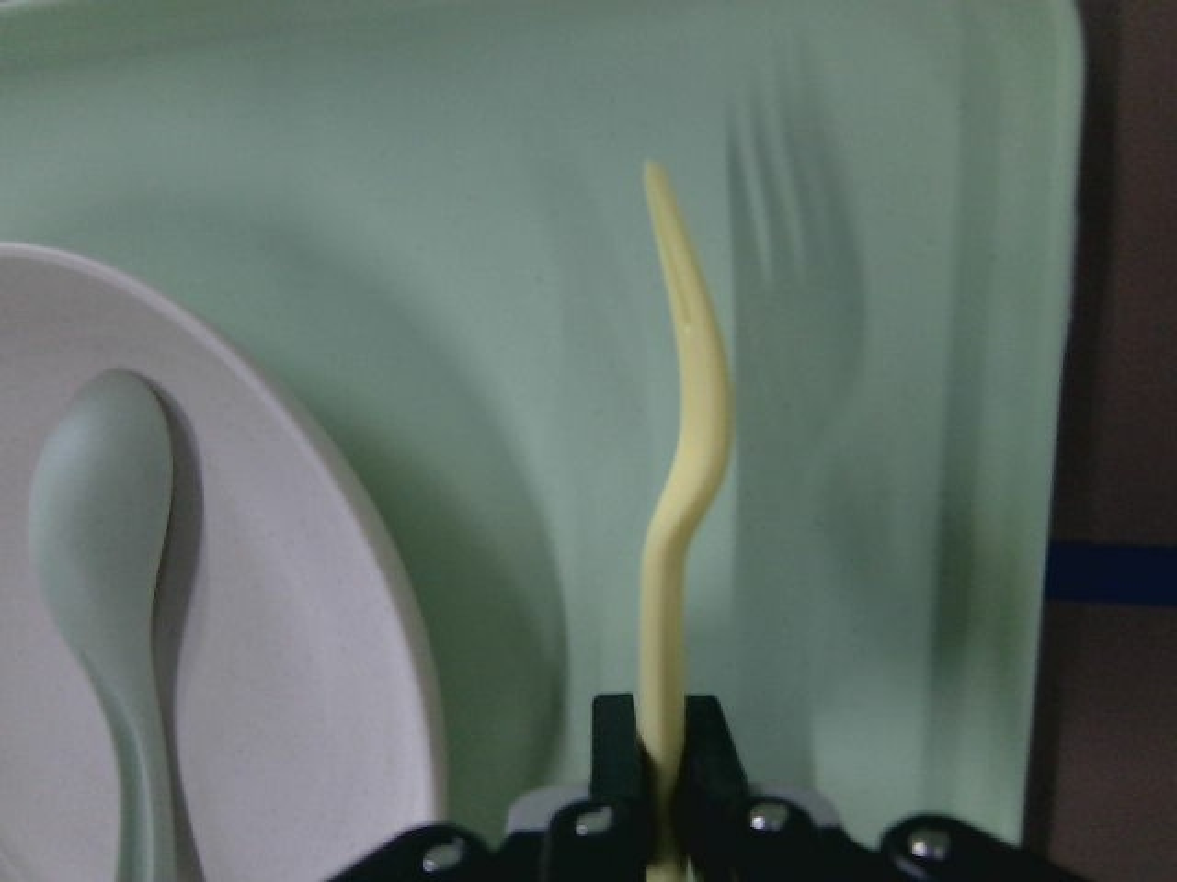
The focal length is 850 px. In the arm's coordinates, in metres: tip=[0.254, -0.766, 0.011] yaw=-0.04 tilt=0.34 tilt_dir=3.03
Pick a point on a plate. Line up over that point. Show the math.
Plate: pixel (278, 609)
Where the gripper would land: (663, 739)
Offset right in the image ~ -0.084 m
Offset up in the image ~ 0.021 m
Image right, in the arm's axes = (cos(yaw), sin(yaw)) = (cos(-0.04), sin(-0.04)) = (0.999, -0.040)
Image up, in the arm's axes = (-sin(yaw), cos(yaw)) = (0.040, 0.999)
Move = offset right * image right + offset up * image up = -0.084 * (0.999, -0.040) + 0.021 * (0.040, 0.999) = (-0.083, 0.024) m
Goal = tip + move = (0.254, -0.766) + (-0.083, 0.024) = (0.171, -0.742) m
Length of the move = sqrt((-0.083)**2 + 0.024**2) = 0.086 m
Lined up before the move (within 0.02 m)? 0.086 >= 0.02, so no
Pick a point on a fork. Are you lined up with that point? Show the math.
Fork: pixel (685, 462)
Where the gripper would land: (663, 739)
Offset right in the image ~ 0.009 m
Offset up in the image ~ 0.055 m
Image right, in the arm's axes = (cos(yaw), sin(yaw)) = (cos(-0.04), sin(-0.04)) = (0.999, -0.040)
Image up, in the arm's axes = (-sin(yaw), cos(yaw)) = (0.040, 0.999)
Move = offset right * image right + offset up * image up = 0.009 * (0.999, -0.040) + 0.055 * (0.040, 0.999) = (0.011, 0.055) m
Goal = tip + move = (0.254, -0.766) + (0.011, 0.055) = (0.265, -0.711) m
Length of the move = sqrt(0.011**2 + 0.055**2) = 0.056 m
Lined up (within 0.02 m)? 0.056 >= 0.02, so no
